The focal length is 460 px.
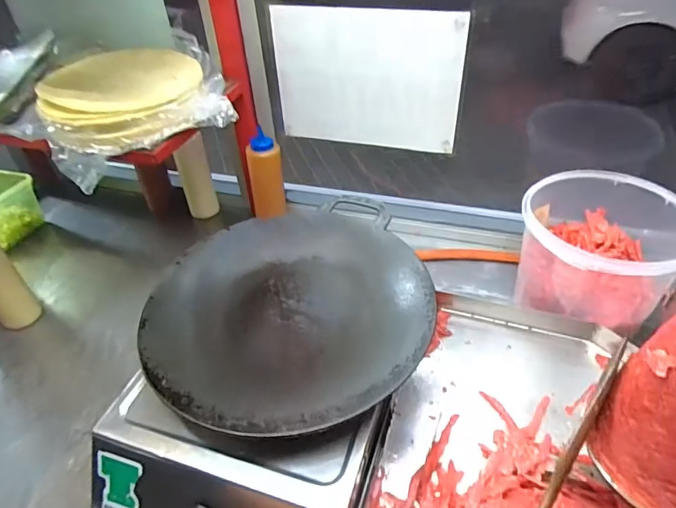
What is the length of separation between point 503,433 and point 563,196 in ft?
1.265

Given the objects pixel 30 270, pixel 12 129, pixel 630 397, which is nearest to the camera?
pixel 630 397

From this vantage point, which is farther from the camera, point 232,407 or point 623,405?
point 232,407

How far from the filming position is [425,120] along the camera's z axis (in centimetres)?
73.8

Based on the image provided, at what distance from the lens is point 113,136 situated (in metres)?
0.552

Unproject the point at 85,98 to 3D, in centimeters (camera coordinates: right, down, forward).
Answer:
(-30.4, -18.7, 55.7)

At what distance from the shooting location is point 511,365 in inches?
23.80

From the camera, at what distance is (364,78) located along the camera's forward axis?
720 mm

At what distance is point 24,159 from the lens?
101.9 centimetres

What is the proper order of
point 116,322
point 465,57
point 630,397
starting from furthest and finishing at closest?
point 116,322 > point 465,57 > point 630,397

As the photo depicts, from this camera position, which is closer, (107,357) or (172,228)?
(107,357)

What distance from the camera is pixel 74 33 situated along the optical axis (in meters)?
0.744

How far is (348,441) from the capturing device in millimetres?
450

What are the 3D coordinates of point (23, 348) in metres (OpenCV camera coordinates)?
(-0.470, 0.141, 0.691)

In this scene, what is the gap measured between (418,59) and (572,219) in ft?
1.122

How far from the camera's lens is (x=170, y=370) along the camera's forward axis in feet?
1.581

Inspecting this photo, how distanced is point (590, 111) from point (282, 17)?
1.766ft

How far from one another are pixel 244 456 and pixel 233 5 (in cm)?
62.3

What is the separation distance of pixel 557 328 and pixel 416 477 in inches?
11.59

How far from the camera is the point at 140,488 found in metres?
0.463

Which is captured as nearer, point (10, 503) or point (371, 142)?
point (10, 503)

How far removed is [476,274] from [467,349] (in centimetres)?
19.4

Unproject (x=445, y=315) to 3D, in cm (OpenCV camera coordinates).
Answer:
(15.6, 8.8, 67.0)
